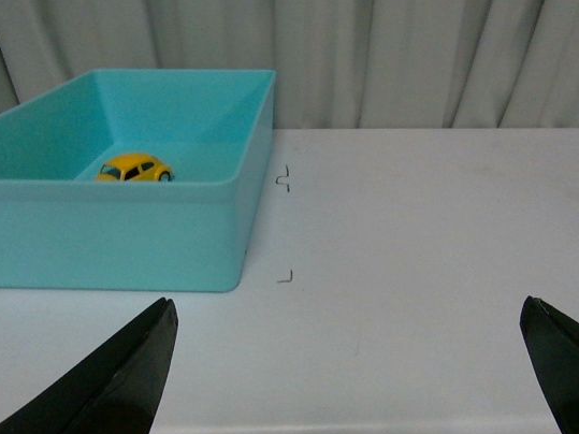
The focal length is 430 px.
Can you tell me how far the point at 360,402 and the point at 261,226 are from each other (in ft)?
0.70

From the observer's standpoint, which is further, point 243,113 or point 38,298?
point 243,113

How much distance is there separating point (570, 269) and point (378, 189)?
0.695 ft

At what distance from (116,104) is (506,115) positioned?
1.816 ft

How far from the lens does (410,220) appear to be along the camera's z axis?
17.89 inches

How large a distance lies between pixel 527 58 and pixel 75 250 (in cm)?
58.6

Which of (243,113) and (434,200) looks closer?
(434,200)

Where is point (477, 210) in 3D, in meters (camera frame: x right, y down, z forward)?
(0.212, -0.008, 0.475)

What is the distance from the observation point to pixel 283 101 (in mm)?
592

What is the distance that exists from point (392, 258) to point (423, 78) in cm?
29.6

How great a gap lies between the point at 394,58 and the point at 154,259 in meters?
0.41

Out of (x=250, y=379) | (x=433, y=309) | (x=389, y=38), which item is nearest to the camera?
(x=250, y=379)

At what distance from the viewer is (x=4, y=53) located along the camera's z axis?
55.5 cm

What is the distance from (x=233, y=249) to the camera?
12.89 inches

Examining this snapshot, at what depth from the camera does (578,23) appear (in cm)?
52.9

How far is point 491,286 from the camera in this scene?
0.36 metres

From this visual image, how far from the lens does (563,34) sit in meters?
0.53

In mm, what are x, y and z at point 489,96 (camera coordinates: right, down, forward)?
(285, -172, 598)

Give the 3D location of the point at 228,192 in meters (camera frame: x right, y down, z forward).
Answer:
(-0.042, -0.017, 0.295)

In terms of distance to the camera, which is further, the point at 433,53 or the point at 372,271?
the point at 433,53

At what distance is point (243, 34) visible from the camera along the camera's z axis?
1.790 feet

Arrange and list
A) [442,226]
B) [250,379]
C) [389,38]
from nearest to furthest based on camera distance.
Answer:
[250,379] → [442,226] → [389,38]

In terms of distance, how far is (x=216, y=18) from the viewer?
0.53 m
